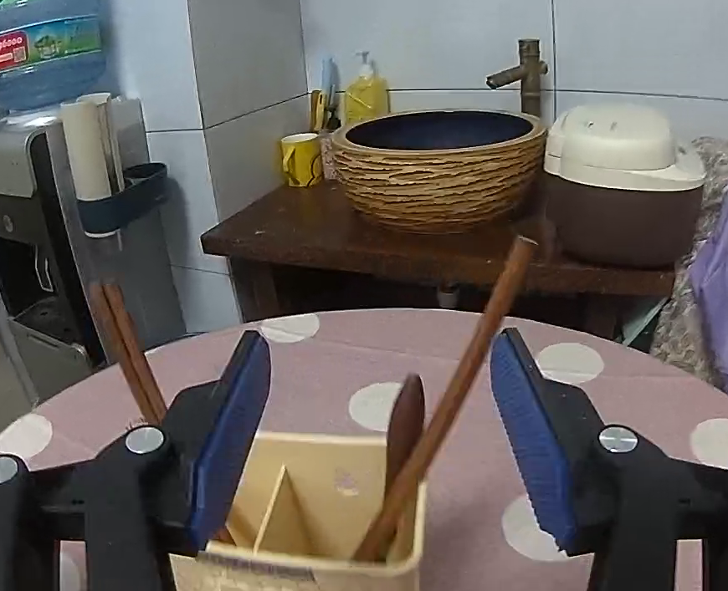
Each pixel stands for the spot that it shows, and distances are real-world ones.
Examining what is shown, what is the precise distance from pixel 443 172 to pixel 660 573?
2.307 feet

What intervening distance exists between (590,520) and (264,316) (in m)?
0.927

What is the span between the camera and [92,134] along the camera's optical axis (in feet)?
2.335

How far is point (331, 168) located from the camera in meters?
1.102

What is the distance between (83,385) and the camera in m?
0.520

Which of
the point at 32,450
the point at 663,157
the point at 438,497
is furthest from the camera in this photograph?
the point at 663,157

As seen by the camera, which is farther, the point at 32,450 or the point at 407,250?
the point at 407,250

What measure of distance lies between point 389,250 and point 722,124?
2.556 ft

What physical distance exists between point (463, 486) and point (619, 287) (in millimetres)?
415

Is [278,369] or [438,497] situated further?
[278,369]

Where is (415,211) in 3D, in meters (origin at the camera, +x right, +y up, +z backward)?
(0.078, 0.127, -0.768)

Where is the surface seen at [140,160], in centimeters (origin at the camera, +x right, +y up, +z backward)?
(-45.0, 25.4, -93.3)

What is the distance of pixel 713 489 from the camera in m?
0.068

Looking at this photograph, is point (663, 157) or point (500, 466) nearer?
point (500, 466)

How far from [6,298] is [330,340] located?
0.832m

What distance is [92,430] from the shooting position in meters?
0.457

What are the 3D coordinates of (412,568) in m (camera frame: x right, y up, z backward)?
(0.017, -0.103, -0.173)

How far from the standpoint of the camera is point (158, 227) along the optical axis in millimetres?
1016

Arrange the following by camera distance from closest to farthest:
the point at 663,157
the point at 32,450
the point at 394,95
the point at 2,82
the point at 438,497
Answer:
1. the point at 438,497
2. the point at 32,450
3. the point at 663,157
4. the point at 2,82
5. the point at 394,95

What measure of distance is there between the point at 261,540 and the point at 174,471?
0.562 feet

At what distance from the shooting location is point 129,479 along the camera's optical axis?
73mm

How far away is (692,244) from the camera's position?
2.039 feet

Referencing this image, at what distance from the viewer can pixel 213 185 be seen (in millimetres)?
931
